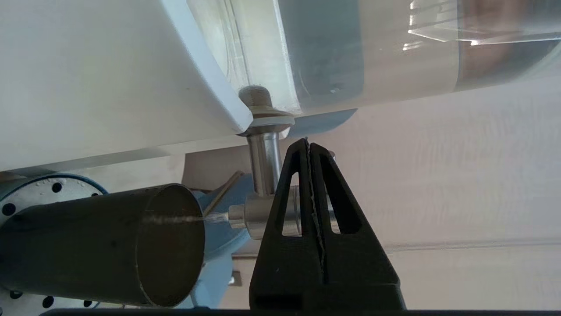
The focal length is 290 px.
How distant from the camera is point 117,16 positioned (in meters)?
0.086

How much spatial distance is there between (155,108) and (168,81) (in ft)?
0.052

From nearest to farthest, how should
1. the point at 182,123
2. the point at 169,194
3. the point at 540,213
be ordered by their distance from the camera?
the point at 182,123 → the point at 169,194 → the point at 540,213

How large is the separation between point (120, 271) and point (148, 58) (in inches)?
5.05

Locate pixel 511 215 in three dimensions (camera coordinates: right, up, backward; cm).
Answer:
(78.9, -17.9, -97.0)

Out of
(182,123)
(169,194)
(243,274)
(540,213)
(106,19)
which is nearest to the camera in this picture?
(106,19)

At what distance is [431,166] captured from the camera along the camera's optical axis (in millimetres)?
996

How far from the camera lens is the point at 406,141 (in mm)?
997

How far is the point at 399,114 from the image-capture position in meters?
0.981

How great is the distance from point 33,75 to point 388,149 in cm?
103.3

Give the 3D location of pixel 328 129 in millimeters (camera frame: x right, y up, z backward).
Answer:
(177, 124, -1056)

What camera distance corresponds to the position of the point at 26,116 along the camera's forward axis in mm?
114

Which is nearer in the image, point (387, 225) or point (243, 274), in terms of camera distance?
point (387, 225)

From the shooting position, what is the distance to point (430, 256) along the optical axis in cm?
107.4

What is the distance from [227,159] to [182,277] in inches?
45.06

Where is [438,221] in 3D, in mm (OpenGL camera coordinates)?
(576, -215, -1036)

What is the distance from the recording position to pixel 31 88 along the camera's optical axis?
10.4 centimetres

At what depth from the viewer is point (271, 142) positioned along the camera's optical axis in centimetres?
15.2

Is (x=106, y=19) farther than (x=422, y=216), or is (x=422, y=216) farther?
(x=422, y=216)

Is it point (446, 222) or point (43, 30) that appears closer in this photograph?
point (43, 30)

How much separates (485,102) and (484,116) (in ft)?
0.147

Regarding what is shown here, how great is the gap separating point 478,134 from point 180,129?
1071 mm

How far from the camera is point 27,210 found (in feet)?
0.689
